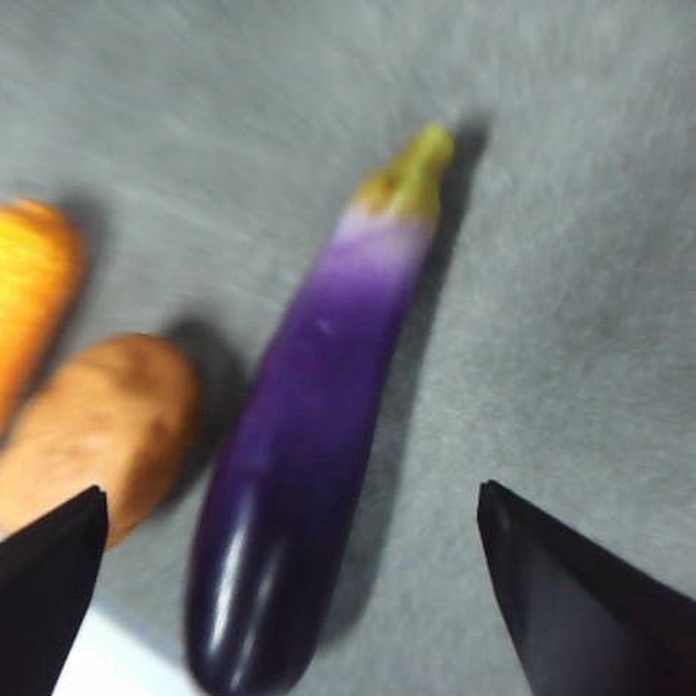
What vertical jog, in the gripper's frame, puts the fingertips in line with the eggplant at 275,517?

43 millimeters down

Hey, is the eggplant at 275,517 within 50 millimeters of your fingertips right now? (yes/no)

no

